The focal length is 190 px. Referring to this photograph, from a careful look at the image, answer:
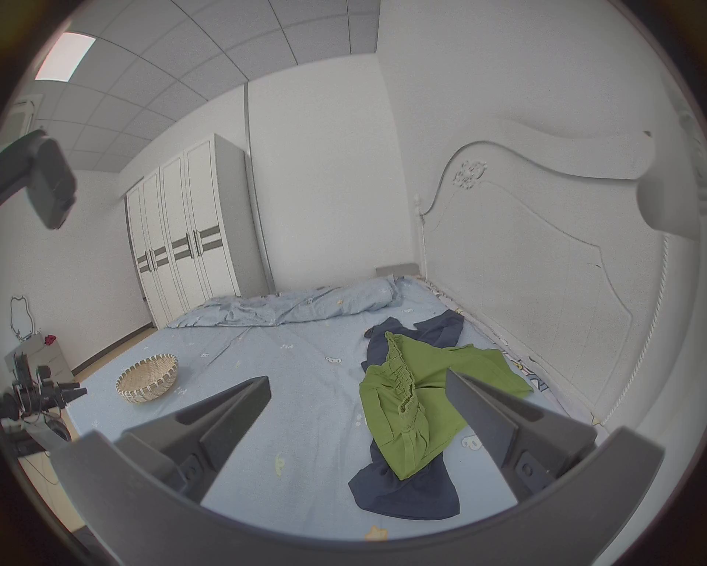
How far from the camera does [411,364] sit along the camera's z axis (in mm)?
425

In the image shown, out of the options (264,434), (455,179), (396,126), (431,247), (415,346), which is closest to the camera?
(264,434)

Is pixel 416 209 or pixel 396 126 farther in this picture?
pixel 396 126

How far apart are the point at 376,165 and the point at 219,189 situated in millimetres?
1461

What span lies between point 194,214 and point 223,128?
3.811ft

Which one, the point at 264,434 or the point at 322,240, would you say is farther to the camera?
the point at 322,240

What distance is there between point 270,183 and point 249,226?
0.508 metres

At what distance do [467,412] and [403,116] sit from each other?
5.856ft

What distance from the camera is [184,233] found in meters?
1.401

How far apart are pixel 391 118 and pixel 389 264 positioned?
152.1 centimetres

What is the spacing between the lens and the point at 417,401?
292 mm

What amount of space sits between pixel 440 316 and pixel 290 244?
1.648 m

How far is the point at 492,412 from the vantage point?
0.051 meters

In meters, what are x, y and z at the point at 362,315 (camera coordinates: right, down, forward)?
(0.045, 0.151, 0.898)

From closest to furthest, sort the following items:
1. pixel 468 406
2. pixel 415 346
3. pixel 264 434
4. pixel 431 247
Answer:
1. pixel 468 406
2. pixel 264 434
3. pixel 415 346
4. pixel 431 247

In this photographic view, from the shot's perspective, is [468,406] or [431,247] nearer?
[468,406]

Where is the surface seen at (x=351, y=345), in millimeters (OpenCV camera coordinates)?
(-3, 222, 663)

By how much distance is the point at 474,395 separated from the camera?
0.209ft

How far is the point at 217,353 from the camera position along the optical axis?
691mm

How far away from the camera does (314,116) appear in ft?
5.100

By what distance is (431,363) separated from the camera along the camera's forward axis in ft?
1.334

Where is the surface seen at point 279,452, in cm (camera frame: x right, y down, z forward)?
(-14.8, 34.3, 29.4)

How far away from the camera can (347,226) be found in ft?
6.079
